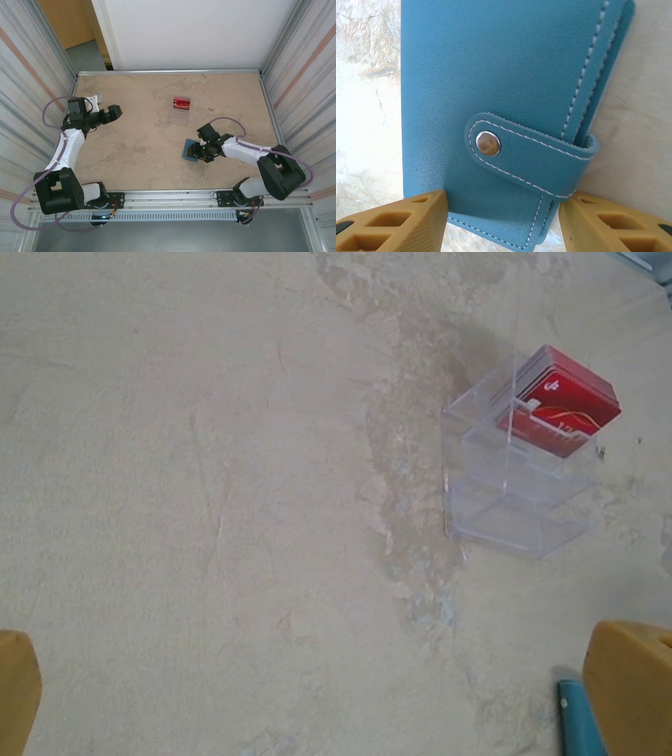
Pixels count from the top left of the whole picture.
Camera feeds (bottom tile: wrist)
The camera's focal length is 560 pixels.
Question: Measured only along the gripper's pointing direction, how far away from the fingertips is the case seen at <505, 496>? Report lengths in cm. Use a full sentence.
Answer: In the gripper's forward direction, the gap from the tips to the case seen at <505, 496> measures 29.3 cm.

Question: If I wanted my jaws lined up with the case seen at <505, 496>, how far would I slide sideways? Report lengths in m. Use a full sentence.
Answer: Lining my fingers up with the case seen at <505, 496> takes a sideways move of 0.153 m to the right.

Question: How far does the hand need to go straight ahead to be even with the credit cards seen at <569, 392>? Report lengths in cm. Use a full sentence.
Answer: The along-axis distance from the fingertips to the credit cards seen at <569, 392> works out to 28.3 cm.

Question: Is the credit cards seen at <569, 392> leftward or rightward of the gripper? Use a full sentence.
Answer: To grasp the credit cards seen at <569, 392>, the jaws have to slide right.

